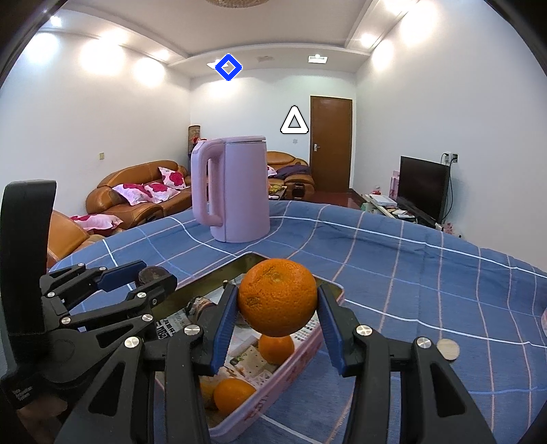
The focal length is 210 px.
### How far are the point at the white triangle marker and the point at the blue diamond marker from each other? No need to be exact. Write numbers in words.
One hundred eighty-three centimetres

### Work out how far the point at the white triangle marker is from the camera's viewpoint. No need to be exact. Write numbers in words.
Three hundred seventy-two centimetres

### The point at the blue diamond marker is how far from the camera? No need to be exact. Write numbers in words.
Three hundred twenty-three centimetres

